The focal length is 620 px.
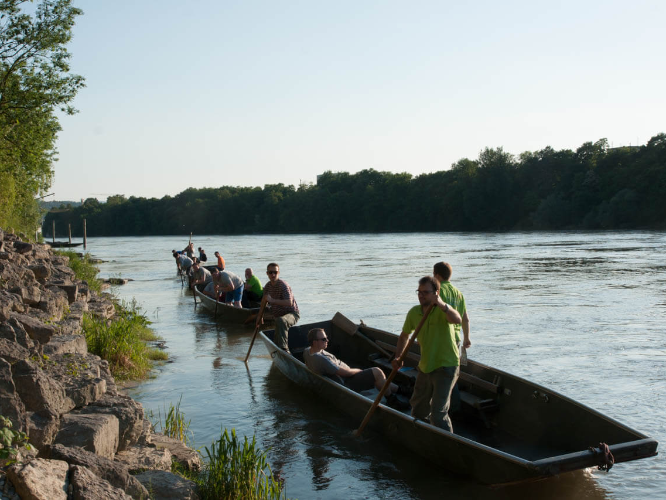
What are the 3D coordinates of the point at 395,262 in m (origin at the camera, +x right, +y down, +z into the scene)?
(3.49, 0.72, 34.72)

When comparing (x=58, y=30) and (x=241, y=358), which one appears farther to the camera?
(x=58, y=30)

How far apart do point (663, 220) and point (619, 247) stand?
27571 mm

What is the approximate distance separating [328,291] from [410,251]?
21.8 meters

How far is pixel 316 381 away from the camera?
8.51 metres

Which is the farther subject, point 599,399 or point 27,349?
point 599,399

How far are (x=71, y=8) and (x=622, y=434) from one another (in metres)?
25.0

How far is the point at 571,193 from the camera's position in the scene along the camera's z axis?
73037 millimetres

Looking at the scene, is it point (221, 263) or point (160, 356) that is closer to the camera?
point (160, 356)

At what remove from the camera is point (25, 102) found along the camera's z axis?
23877 millimetres

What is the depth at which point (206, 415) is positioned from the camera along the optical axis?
8.45 m

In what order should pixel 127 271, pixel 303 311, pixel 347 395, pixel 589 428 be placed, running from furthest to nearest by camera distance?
1. pixel 127 271
2. pixel 303 311
3. pixel 347 395
4. pixel 589 428

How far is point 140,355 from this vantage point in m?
10.6

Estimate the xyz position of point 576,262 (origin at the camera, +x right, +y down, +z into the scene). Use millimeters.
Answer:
(11660, 620, 30054)

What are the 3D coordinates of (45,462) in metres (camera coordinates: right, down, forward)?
(-1.81, 1.33, 3.86)

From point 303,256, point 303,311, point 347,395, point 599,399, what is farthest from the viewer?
point 303,256

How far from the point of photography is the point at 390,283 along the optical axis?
24.7 m

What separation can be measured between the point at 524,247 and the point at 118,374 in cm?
3819

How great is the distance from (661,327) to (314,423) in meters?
9.64

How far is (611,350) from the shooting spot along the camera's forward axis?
12.2m

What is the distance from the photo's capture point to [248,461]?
507 centimetres

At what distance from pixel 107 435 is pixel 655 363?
9.58 meters

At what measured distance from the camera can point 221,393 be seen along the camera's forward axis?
961 centimetres
